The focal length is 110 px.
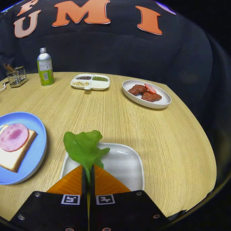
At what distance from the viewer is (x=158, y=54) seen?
0.550m

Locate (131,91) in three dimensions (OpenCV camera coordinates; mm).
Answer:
(63, -101, 396)

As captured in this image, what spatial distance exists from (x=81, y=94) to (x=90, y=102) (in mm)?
64

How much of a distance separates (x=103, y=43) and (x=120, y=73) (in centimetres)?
23.9

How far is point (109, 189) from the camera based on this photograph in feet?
0.257

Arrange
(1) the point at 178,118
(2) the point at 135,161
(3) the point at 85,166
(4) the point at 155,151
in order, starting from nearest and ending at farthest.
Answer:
(3) the point at 85,166, (2) the point at 135,161, (4) the point at 155,151, (1) the point at 178,118

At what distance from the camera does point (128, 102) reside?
0.375 meters

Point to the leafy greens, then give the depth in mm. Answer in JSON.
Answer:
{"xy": [84, 146], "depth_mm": 151}

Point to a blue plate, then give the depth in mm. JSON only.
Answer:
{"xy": [31, 156], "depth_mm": 145}

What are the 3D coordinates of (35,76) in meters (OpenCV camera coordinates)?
(-0.450, -0.275, 0.489)

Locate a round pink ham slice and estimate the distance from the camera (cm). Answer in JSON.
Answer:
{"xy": [13, 137], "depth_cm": 14.6}

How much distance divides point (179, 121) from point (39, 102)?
1.567 ft

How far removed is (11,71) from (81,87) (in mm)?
363

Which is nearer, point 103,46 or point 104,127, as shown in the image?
point 104,127

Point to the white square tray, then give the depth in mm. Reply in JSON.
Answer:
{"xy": [128, 164], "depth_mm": 183}

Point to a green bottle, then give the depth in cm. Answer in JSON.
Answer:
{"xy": [46, 67], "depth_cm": 34.3}

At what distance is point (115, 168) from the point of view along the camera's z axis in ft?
0.562

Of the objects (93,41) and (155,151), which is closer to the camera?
(155,151)

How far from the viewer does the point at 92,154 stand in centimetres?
14.7

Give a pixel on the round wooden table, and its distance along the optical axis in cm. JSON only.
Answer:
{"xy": [79, 109], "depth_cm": 29.7}

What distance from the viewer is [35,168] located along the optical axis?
11.6 cm

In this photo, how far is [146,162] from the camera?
0.634ft

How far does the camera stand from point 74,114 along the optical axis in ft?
0.909
